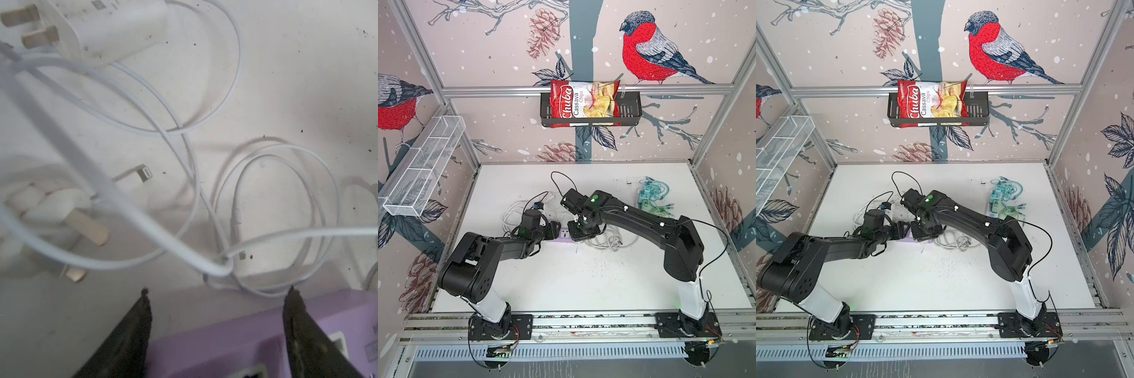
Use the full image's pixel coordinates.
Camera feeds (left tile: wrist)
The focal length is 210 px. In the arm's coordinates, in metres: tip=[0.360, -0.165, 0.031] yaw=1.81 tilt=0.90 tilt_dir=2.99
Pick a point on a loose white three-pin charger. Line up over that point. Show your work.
Loose white three-pin charger: pixel (98, 26)
Spot straight below the gripper: (196, 300)
Gap right in the picture ~ -0.065 m
Gap up in the picture ~ 0.118 m
Picture right, in the arm's axes = (cos(yaw), sin(yaw)) = (cos(1.81), sin(1.81)) = (-0.237, 0.972)
Picture up, in the arm's axes = (-sin(yaw), cos(yaw)) = (-0.972, -0.237)
Move = gap right * picture right + gap up * picture up = -0.065 * (-0.237, 0.972) + 0.118 * (-0.972, -0.237) = (-0.099, -0.091) m
Goal = tip + move = (0.360, -0.165) + (-0.099, -0.091) = (0.261, -0.256) m
Length of the move = sqrt((-0.099)**2 + (-0.091)**2) = 0.134 m
Lined up already (within 0.02 m)? 0.134 >= 0.02, so no
